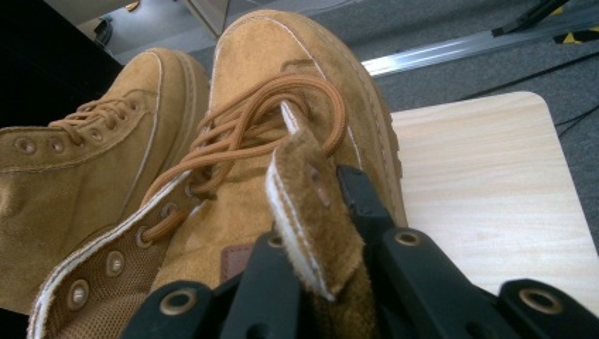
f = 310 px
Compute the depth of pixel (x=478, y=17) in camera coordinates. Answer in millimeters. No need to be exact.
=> ~1119 mm.
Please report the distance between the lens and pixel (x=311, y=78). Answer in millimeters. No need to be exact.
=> ~150 mm.
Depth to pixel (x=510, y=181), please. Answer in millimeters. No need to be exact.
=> ~345 mm.
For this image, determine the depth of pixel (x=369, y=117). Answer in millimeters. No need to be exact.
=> ~164 mm.
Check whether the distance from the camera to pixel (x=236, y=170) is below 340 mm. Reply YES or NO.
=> YES.
